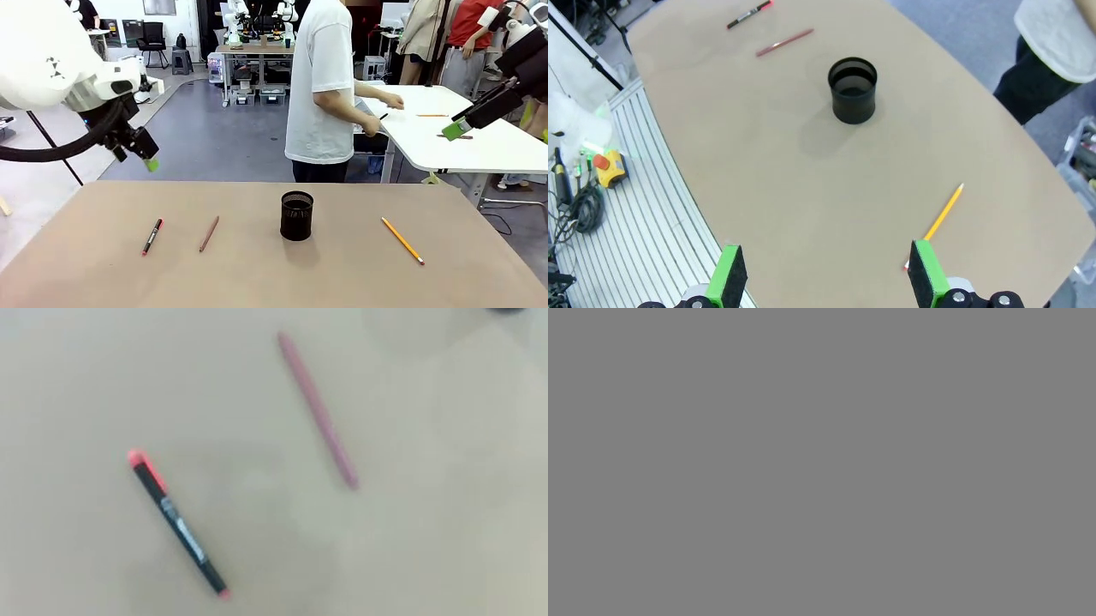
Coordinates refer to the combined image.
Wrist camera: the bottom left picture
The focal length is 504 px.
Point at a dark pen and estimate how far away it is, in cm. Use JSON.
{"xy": [176, 523], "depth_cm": 39.3}
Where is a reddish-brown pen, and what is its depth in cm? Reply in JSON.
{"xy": [319, 409], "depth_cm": 39.8}
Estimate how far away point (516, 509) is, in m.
0.397
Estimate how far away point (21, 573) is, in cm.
40.7
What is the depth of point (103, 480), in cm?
40.5
